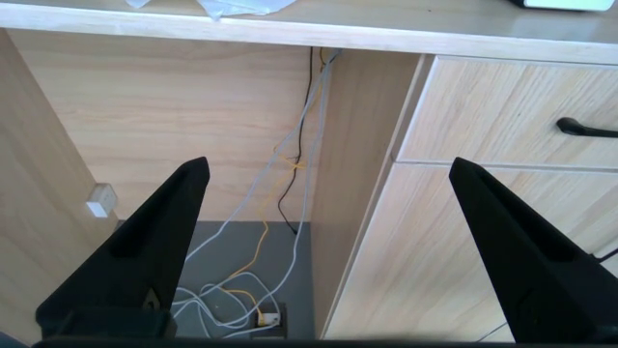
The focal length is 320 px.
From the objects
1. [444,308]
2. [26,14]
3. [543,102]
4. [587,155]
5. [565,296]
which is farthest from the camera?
[444,308]

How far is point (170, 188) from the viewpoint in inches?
4.00

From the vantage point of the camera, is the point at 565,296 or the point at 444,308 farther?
the point at 444,308

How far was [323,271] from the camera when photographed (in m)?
0.839

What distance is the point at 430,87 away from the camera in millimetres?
307

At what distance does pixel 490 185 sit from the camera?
4.33 inches

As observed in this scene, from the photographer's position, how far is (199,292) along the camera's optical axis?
3.351ft

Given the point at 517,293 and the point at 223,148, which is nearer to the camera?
the point at 517,293

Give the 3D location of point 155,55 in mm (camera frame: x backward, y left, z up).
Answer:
(-729, 344, 295)

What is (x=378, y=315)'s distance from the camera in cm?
69.4

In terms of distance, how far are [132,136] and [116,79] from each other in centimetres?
17.9

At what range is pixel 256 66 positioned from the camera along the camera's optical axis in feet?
2.460

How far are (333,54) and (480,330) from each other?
774mm

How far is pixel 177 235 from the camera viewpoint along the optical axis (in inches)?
3.95

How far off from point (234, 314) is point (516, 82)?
3.115 feet

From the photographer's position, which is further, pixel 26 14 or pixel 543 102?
pixel 543 102

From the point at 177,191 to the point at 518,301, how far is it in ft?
0.349

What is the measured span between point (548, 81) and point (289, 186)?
31.83 inches

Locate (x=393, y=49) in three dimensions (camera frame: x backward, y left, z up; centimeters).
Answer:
(-27.9, -7.8, 11.8)

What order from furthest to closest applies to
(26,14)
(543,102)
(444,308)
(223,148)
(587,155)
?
(223,148) → (444,308) → (587,155) → (543,102) → (26,14)

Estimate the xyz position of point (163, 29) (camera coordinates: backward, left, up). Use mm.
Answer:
(-256, 115, 125)

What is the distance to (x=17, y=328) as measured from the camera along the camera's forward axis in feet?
2.488

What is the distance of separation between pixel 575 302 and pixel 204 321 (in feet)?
3.447
